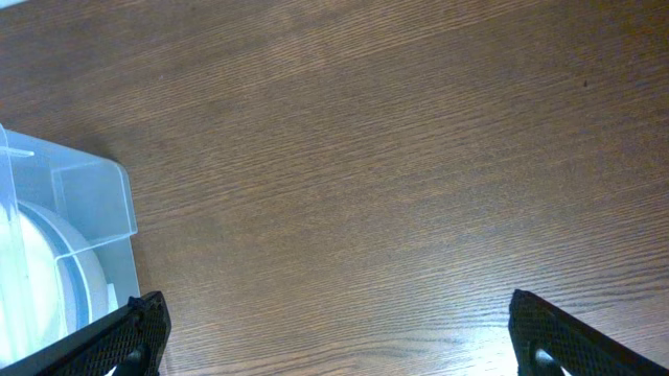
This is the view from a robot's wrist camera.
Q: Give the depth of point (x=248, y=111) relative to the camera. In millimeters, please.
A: 319
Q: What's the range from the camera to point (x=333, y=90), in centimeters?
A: 31.4
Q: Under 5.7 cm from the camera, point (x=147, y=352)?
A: No
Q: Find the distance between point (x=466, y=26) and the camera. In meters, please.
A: 0.307
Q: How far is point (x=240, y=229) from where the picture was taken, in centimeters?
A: 31.6
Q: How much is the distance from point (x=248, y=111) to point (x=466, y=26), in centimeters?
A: 21.5
